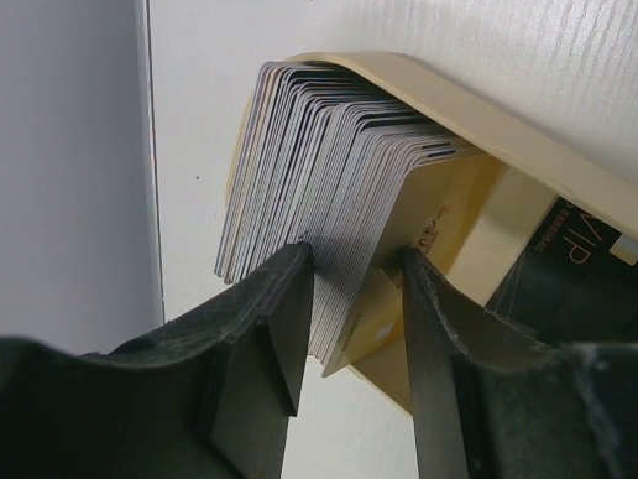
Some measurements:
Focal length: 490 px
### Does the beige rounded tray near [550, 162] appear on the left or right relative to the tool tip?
right

